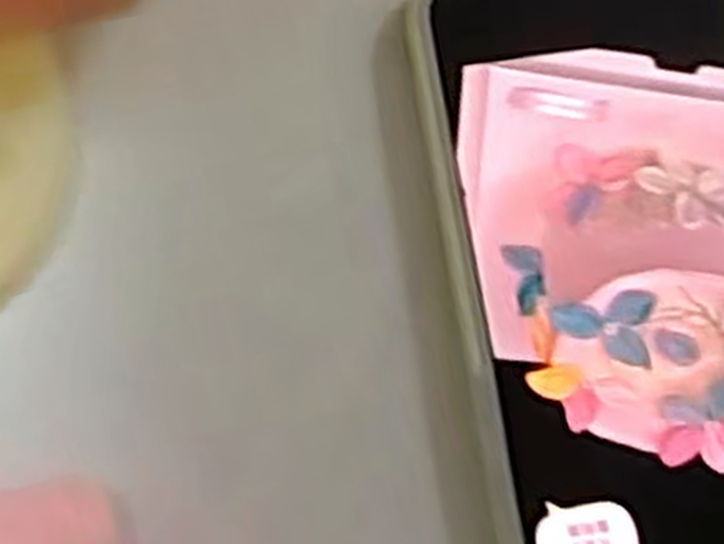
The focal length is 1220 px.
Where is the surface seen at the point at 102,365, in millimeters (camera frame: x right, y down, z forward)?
(-54, 19, 253)

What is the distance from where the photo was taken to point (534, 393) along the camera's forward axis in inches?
9.86

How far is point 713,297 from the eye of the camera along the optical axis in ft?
0.843

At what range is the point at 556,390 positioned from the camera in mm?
251

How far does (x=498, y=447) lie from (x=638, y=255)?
49mm

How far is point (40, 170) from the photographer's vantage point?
245 millimetres

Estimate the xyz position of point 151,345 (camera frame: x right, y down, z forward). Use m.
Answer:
(-0.044, 0.015, 0.254)

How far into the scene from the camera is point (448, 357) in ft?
0.838

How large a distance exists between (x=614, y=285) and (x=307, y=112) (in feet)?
0.242

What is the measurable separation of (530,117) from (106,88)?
0.296ft

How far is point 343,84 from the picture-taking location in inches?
10.40

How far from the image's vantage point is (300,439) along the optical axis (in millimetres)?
254

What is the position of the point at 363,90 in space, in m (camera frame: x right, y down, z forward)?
(0.000, -0.039, 0.264)

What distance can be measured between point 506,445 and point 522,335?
0.87 inches

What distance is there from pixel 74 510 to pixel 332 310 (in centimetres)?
6.6

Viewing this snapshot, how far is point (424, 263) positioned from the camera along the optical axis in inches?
10.19

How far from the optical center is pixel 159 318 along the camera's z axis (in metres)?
0.255
